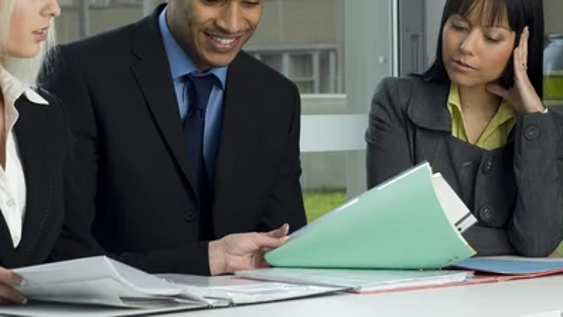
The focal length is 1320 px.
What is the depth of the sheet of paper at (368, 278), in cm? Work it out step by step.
Opposite edges: (237, 276), (466, 281)
Real size ≈ 35.1 cm
Size in the image = √((466 - 237)² + (281 - 276)²) = 229 px
Depth = focal length · real size / size in the image = 1320 · 35.1 / 229 = 202.3 cm
